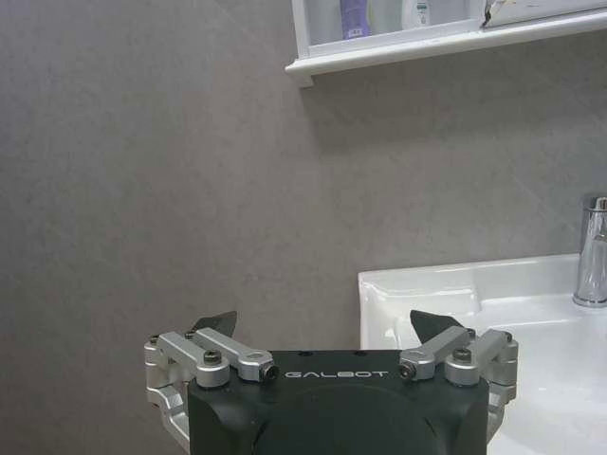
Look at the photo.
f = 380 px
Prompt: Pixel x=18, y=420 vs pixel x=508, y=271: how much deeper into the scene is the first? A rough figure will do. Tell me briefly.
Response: About 20 centimeters.

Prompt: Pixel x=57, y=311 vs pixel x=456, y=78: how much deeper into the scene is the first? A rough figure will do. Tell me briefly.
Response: About 16 centimeters.

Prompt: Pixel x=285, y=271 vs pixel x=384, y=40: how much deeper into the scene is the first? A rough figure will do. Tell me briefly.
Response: About 18 centimeters.

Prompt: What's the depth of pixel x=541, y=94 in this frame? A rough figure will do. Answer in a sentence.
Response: I'd say 64 centimeters.

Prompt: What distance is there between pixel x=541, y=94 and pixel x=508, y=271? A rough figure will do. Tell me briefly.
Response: Approximately 31 centimeters.

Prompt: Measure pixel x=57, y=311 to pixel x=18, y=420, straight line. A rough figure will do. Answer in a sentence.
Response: It comes to 32 centimeters.

